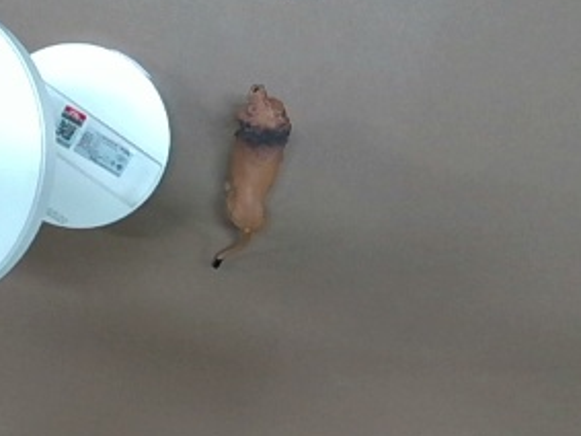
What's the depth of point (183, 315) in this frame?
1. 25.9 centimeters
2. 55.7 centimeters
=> 2.
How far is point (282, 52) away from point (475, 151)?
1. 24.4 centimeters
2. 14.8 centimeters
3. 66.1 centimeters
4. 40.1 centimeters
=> 2.
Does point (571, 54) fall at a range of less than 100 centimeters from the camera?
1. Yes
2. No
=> 1.
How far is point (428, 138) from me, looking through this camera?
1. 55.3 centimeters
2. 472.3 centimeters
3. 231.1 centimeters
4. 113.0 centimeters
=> 1.
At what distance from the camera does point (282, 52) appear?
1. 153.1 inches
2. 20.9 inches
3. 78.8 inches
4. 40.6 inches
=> 2.
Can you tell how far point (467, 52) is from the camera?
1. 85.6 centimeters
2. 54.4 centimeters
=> 2.
